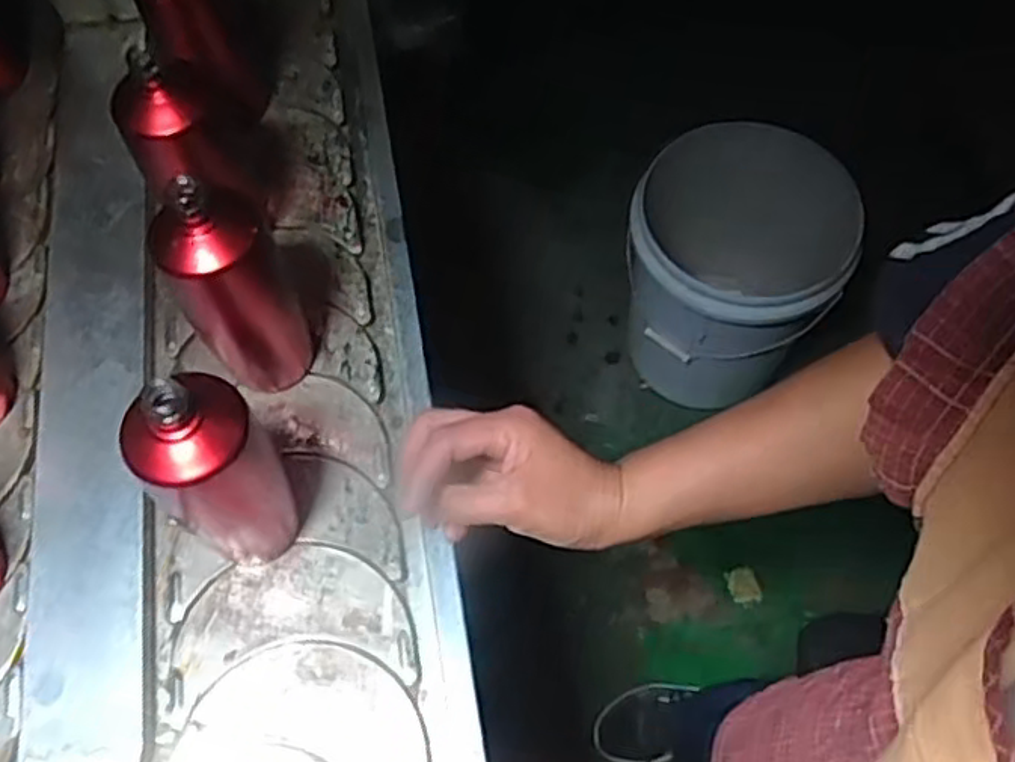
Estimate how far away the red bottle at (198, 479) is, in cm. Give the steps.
Edges: (145, 387), (288, 549)
True span ≈ 15.0 cm
Apparent span = √((288 - 145)² + (549 - 387)²) = 216 px
Focal length ≈ 880 px
Distance = focal length × true span / apparent span = 880 × 15.0 / 216 = 61.1 cm
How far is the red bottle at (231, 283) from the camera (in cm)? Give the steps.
Edges: (173, 180), (291, 388)
True span ≈ 18.2 cm
Apparent span = √((291 - 173)² + (388 - 180)²) = 239 px
Distance = focal length × true span / apparent span = 880 × 18.2 / 239 = 67.0 cm
